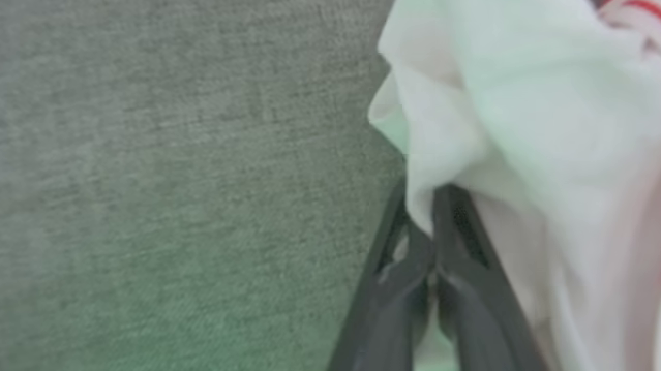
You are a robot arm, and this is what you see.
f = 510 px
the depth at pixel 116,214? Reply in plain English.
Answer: From the viewpoint of this photo, pixel 116,214 is 10.7 cm away.
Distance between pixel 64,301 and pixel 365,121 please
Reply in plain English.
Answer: A string stretched from pixel 64,301 to pixel 365,121 would measure 6.5 cm.
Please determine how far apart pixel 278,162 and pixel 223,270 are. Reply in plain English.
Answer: Straight-line distance, pixel 278,162 to pixel 223,270: 2.3 cm.
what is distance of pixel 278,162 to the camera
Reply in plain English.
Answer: Pixel 278,162 is at a depth of 10.5 cm.
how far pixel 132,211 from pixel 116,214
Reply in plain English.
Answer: Pixel 132,211 and pixel 116,214 sit about 0.3 cm from each other.
